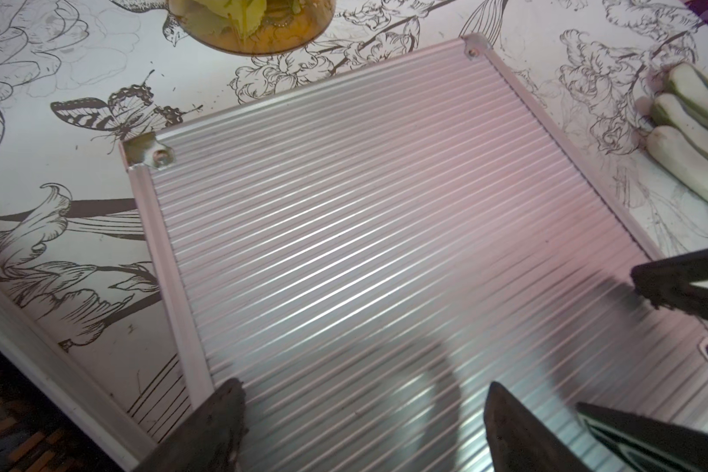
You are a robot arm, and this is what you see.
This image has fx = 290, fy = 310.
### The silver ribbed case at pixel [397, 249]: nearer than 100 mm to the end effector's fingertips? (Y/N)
Y

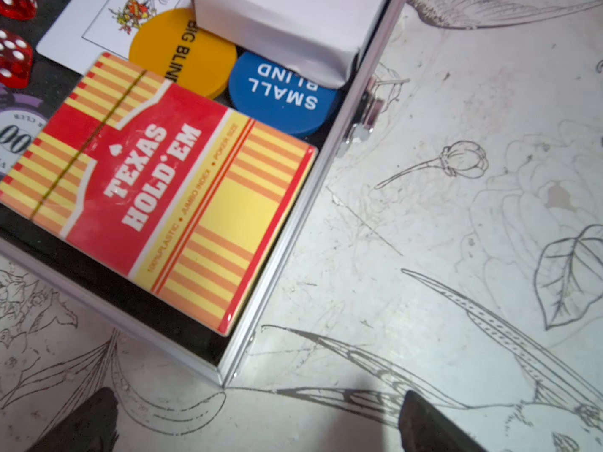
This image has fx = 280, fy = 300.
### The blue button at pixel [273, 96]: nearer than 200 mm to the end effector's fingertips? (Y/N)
Y

